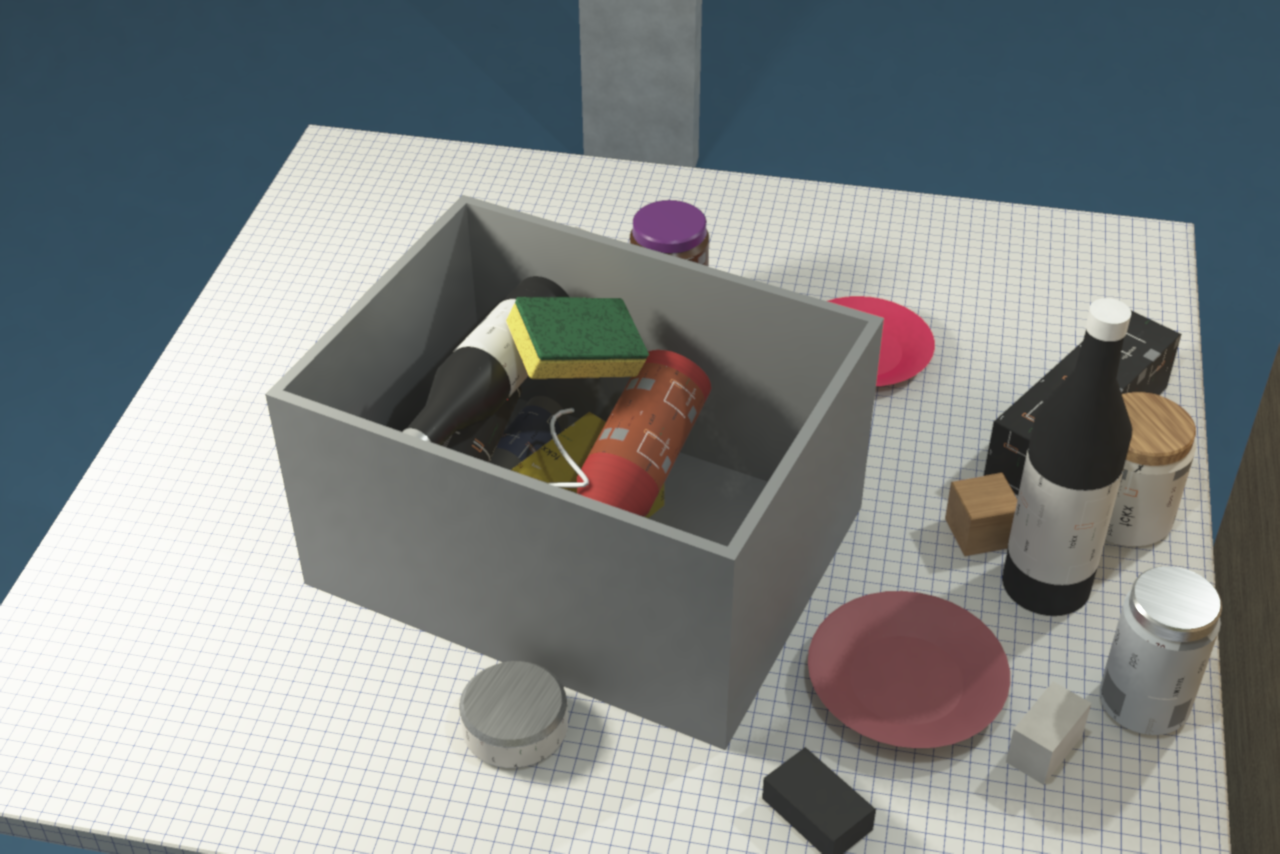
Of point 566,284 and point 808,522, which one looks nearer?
point 808,522

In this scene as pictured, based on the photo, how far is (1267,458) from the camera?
1924 millimetres

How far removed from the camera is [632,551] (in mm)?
1229

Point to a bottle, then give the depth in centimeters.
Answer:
(645, 433), 140.4 centimeters

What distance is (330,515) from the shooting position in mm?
1379

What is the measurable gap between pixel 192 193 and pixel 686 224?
6.687ft

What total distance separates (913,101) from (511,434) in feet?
7.68

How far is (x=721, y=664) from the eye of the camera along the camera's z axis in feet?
4.15

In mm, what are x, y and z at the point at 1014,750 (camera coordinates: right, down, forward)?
(290, 250, 1307)

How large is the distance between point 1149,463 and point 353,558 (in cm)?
67.2

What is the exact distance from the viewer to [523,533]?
4.184 feet

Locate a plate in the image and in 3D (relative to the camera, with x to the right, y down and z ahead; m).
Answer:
(909,669), at (0.221, 0.199, 1.386)

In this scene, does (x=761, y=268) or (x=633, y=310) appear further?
(x=761, y=268)

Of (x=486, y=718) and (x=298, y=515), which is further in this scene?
(x=298, y=515)

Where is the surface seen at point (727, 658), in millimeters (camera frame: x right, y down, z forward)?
(65, 172, 1257)

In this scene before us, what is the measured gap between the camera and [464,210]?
4.934 ft

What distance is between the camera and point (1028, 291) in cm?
176.1

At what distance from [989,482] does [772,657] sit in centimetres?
26.2

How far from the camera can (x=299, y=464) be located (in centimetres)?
135.3
